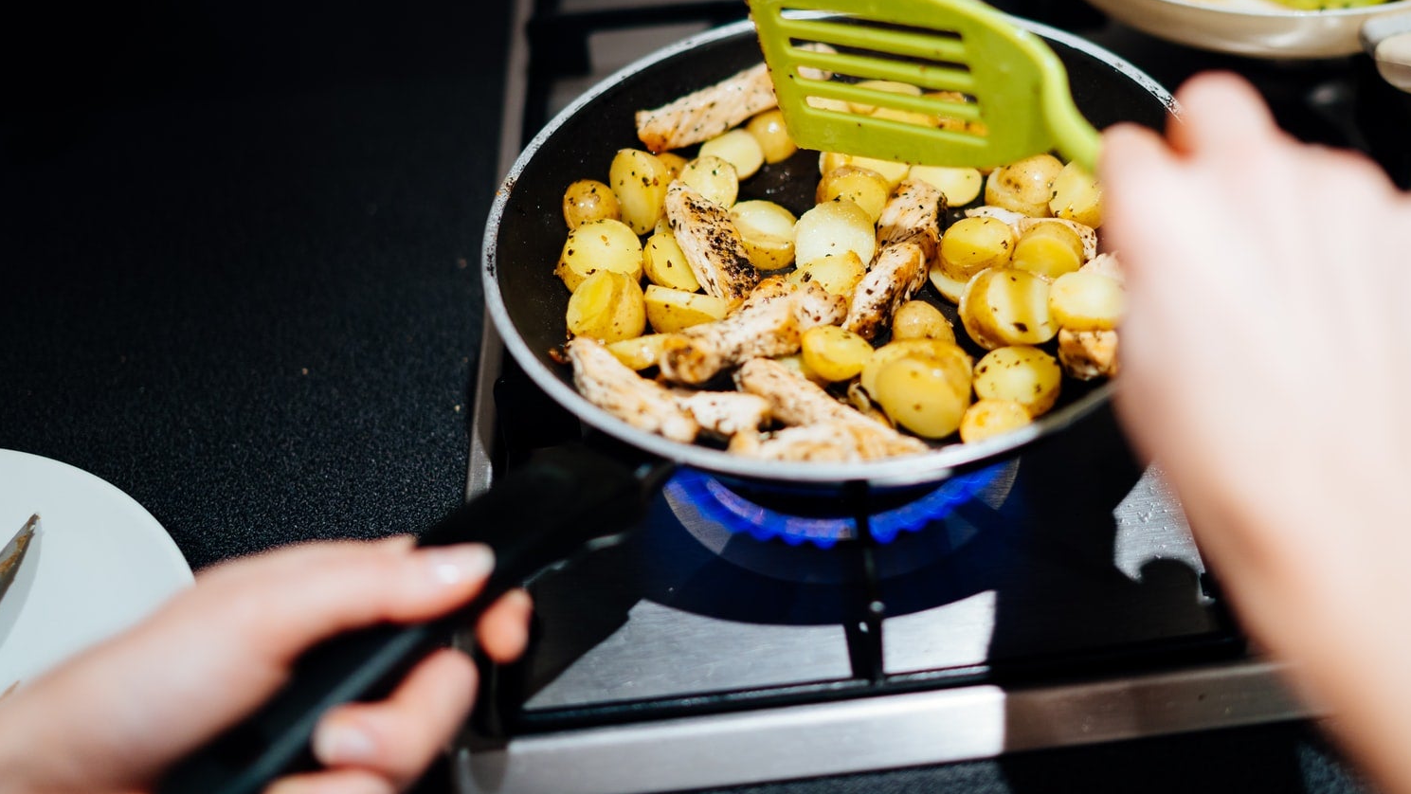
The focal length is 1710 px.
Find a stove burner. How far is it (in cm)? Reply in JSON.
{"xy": [826, 523], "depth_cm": 59.4}
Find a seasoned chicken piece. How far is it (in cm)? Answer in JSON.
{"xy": [750, 333], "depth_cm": 60.6}
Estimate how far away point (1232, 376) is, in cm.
43.4
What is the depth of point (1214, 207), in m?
0.453
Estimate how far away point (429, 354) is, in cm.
70.6
